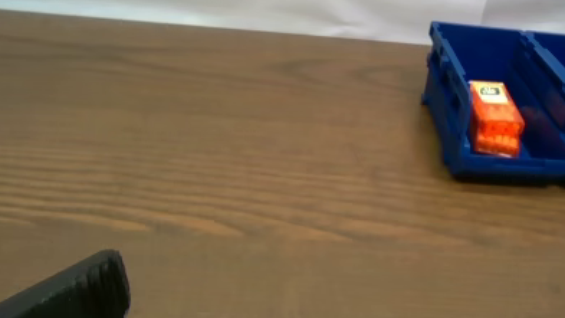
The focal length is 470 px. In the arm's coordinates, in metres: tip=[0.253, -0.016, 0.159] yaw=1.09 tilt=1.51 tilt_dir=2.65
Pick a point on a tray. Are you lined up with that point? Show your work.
Tray: at (446, 104)
Spot straight below the gripper: below the image
Gap right in the image ≈ 0.087 m
Gap up in the image ≈ 0.304 m
Image right, in the arm's axes = (cos(yaw), sin(yaw)) = (cos(1.09), sin(1.09)) = (0.462, 0.887)
Image up, in the arm's axes = (-sin(yaw), cos(yaw)) = (-0.887, 0.462)
Move = gap right × image right + gap up × image up = 0.087 × (0.462, 0.887) + 0.304 × (-0.887, 0.462) = (-0.229, 0.218) m
Goal = tip + move = (0.253, -0.016) + (-0.229, 0.218) = (0.024, 0.202) m
Distance to move = √((-0.229)² + 0.218²) = 0.316 m
Lined up (within 0.02 m)? 0.316 ≥ 0.02, so no
